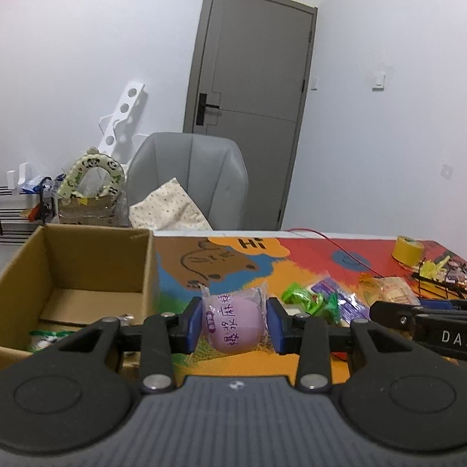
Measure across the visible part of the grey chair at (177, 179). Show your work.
Real size ≈ 46.9 cm
Edge pixels: (126, 174), (248, 186)
Size in pixels = √((248 - 126)² + (186 - 174)²) = 123 px
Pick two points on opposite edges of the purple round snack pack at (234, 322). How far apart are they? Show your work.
Real size ≈ 3.4 cm
Edge pixels: (234, 292), (236, 354)
Size in pixels = √((236 - 234)² + (354 - 292)²) = 62 px
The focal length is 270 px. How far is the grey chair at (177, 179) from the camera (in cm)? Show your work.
Depth = focal length × real size / size in pixels = 270 × 46.9 / 123 = 103.0 cm
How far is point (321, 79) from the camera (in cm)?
159.5
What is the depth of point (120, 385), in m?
0.055
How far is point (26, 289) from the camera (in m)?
0.232
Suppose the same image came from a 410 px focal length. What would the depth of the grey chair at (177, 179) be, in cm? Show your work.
Depth = focal length × real size / size in pixels = 410 × 46.9 / 123 = 156.3 cm
